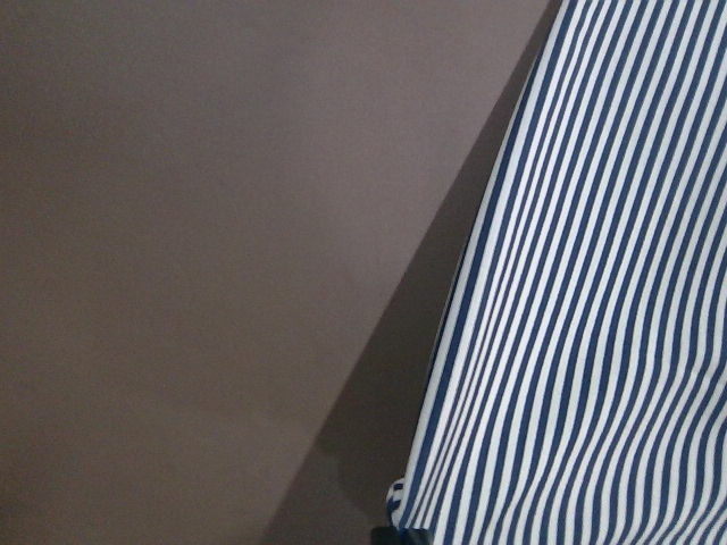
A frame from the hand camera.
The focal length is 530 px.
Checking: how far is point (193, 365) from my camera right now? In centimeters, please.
20.8

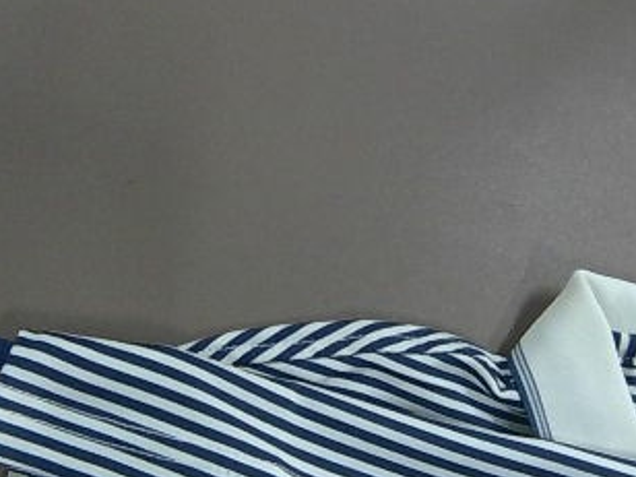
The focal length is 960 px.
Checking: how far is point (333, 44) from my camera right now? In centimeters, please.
34.6

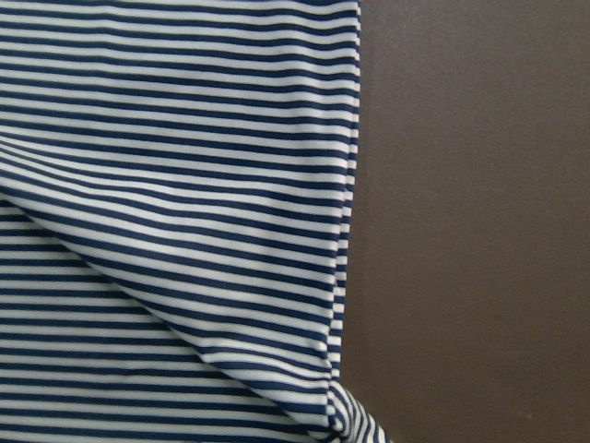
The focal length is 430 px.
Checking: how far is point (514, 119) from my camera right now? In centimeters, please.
17.5

